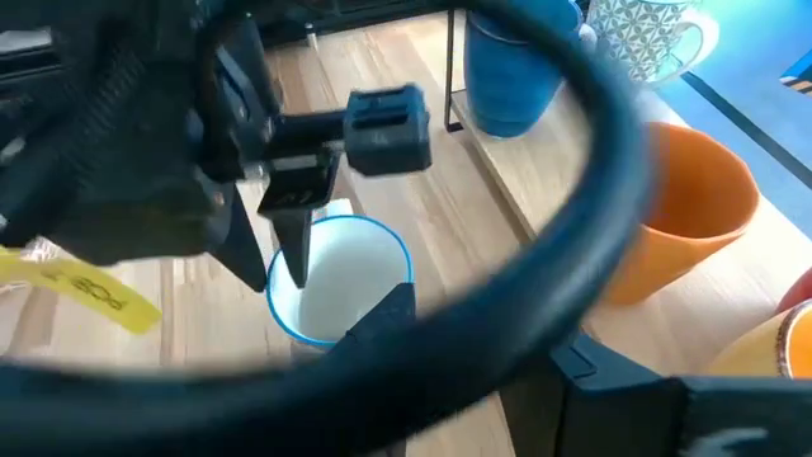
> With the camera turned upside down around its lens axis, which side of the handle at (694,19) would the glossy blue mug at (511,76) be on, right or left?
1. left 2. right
2.
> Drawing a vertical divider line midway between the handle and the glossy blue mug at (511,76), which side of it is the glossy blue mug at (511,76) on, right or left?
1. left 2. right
1.
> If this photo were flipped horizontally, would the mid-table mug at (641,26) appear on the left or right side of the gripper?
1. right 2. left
2.
